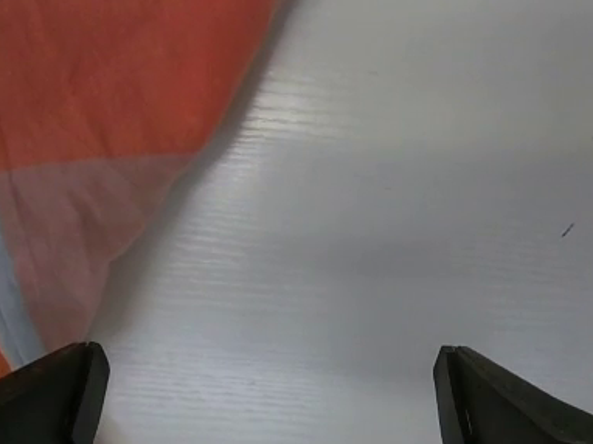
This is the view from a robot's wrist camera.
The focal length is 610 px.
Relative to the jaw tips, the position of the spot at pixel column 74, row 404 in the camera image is lower.
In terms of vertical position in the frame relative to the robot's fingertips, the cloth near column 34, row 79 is further up.
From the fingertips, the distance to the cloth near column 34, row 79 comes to 117 millimeters.
